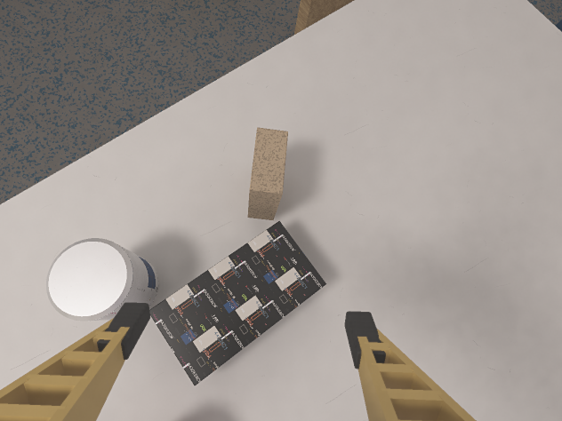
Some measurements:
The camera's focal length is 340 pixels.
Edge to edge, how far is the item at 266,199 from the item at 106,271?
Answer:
5.1 inches.
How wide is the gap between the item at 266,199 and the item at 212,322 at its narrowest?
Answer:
0.6 inches.
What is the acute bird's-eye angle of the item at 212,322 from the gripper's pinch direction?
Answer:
38 deg.
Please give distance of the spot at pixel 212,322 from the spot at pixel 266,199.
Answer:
5.5 inches.
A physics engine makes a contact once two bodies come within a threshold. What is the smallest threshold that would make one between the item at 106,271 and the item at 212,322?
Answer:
0.5 inches.
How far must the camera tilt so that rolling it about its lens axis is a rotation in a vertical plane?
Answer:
72 deg.
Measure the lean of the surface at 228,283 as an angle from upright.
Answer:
90 deg.
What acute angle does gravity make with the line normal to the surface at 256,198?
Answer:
90 deg.
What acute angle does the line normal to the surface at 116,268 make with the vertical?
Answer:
0 deg.
